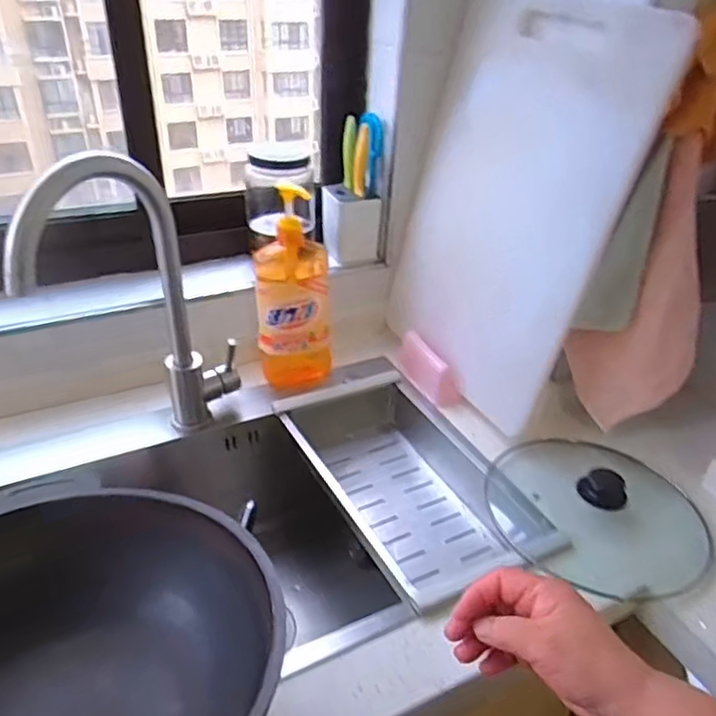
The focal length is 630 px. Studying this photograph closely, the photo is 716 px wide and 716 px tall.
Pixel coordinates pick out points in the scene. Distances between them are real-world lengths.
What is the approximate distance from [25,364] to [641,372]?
0.793m

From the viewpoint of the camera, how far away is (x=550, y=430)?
0.900 m

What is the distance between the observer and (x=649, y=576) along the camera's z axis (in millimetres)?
661

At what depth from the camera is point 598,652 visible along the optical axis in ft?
1.162

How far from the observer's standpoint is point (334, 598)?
0.911 m

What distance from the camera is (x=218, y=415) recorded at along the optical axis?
0.877 metres

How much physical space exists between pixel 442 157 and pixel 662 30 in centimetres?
34.0

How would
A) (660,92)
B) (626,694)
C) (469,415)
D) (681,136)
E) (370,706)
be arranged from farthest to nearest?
(469,415), (681,136), (660,92), (370,706), (626,694)

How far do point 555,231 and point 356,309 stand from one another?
1.272ft

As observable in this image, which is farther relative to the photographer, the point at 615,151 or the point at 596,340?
the point at 596,340

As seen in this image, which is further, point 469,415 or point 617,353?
point 469,415

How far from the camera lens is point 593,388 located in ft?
2.729

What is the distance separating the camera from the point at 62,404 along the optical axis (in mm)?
881

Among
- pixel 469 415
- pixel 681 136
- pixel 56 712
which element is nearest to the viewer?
pixel 56 712

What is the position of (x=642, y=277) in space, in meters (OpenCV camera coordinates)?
(0.339, -0.095, 0.754)

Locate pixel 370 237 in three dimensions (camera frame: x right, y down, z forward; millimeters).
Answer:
(21, -187, 1016)

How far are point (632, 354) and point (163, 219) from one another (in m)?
0.567

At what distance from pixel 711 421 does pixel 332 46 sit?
2.554ft

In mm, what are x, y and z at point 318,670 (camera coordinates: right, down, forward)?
(-36, 288, 562)

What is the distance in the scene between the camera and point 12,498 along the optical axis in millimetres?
562

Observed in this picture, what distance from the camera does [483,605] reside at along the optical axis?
403 mm

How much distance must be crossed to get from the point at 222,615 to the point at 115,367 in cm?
48.6
